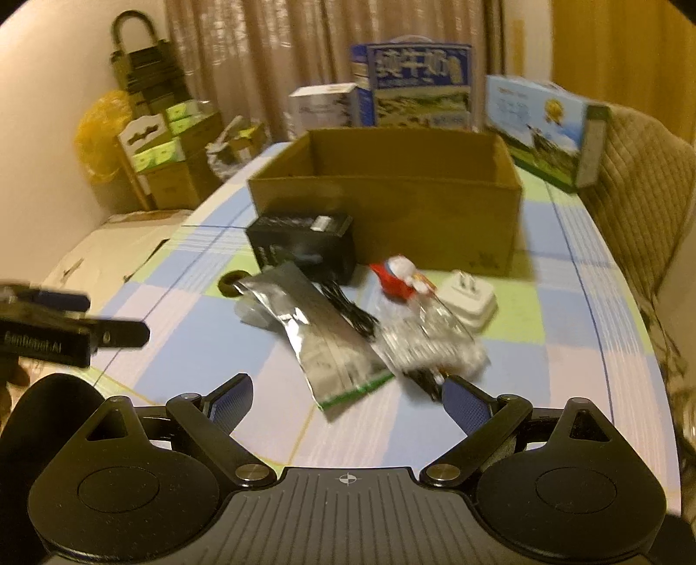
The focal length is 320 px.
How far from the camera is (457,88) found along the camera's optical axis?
0.518 meters

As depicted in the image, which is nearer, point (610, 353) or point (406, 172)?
point (610, 353)

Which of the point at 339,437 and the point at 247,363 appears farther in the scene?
the point at 247,363

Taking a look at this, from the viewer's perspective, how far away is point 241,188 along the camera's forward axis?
0.676m

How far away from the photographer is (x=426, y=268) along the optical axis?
1.344 feet

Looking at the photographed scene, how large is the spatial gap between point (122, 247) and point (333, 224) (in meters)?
1.266

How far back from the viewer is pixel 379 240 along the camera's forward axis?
40.0cm

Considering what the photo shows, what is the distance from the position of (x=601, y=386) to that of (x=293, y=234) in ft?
1.263

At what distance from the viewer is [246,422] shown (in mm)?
284

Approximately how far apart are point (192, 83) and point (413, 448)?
2279mm

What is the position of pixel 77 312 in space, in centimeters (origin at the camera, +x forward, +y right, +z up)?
(20.7, -23.0, -1.0)

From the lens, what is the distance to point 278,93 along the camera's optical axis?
4.999ft

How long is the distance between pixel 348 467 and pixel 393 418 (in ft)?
0.195

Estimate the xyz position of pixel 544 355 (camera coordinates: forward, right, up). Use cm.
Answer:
(29.5, 20.7, -5.8)

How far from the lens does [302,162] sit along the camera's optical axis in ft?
1.685

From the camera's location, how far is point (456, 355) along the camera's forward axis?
0.277m

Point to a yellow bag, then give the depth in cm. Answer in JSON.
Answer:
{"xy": [102, 139], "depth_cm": 110.1}

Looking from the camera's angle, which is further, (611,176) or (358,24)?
(358,24)
